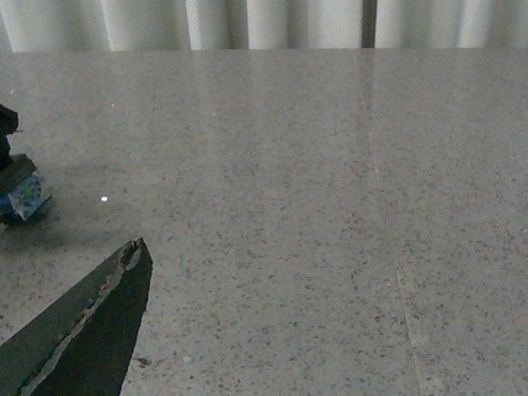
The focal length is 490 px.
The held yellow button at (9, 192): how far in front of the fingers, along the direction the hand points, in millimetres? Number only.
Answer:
187
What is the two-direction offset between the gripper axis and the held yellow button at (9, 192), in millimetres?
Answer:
left by 197 / down by 121
